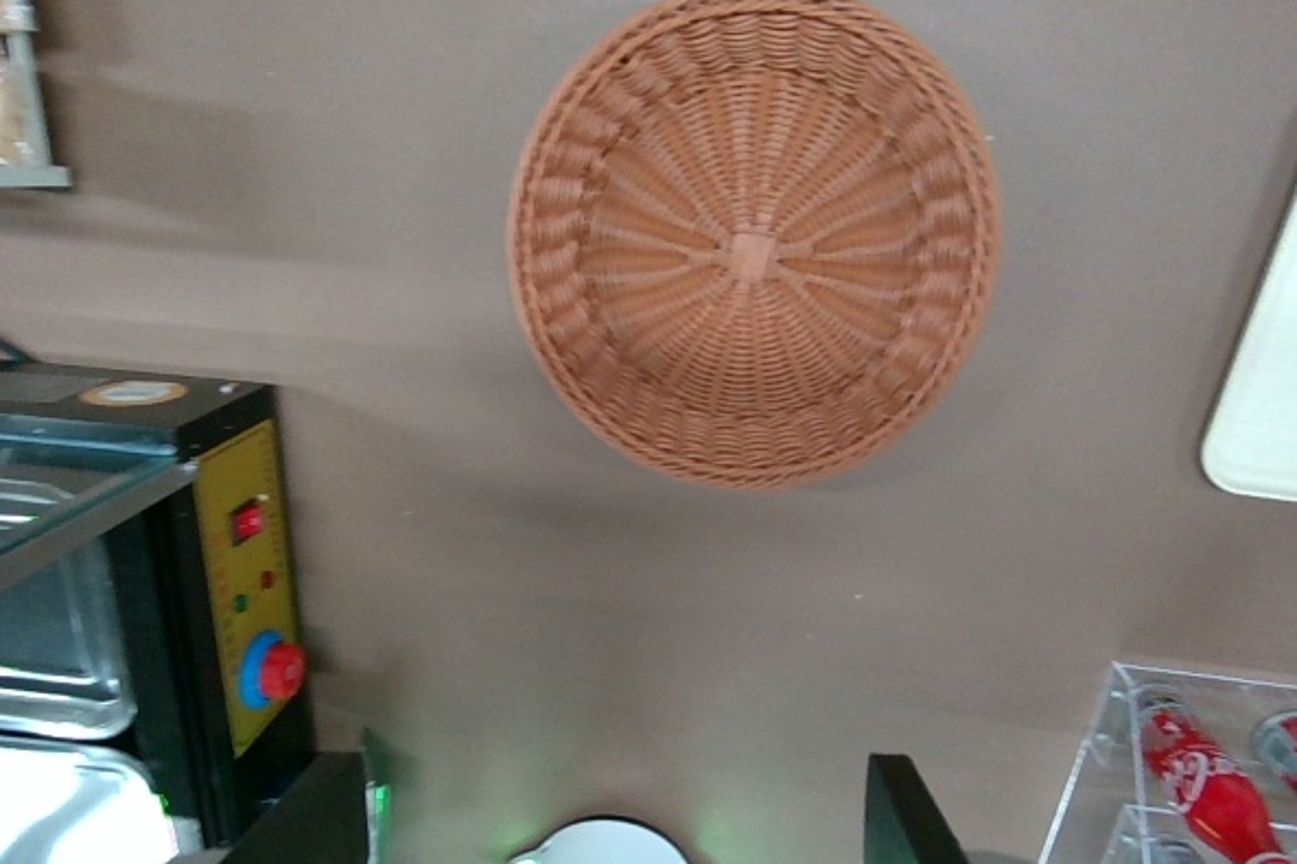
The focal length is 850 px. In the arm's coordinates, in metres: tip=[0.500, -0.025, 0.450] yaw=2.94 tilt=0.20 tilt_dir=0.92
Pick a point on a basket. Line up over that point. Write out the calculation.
Basket: at (757, 235)
Going straight down, the gripper lands at: (719, 356)
Gap right in the image ≈ 0.024 m
Gap up in the image ≈ 0.078 m
Image right, in the arm's axes = (cos(yaw), sin(yaw)) = (cos(2.94), sin(2.94)) = (-0.980, 0.200)
Image up, in the arm's axes = (-sin(yaw), cos(yaw)) = (-0.200, -0.980)
Move = gap right × image right + gap up × image up = 0.024 × (-0.980, 0.200) + 0.078 × (-0.200, -0.980) = (-0.039, -0.072) m
Target = tip + move = (0.500, -0.025) + (-0.039, -0.072) = (0.461, -0.097) m
Length of the move = √((-0.039)² + (-0.072)²) = 0.082 m
Lined up already (within 0.02 m)? 0.082 ≥ 0.02, so no
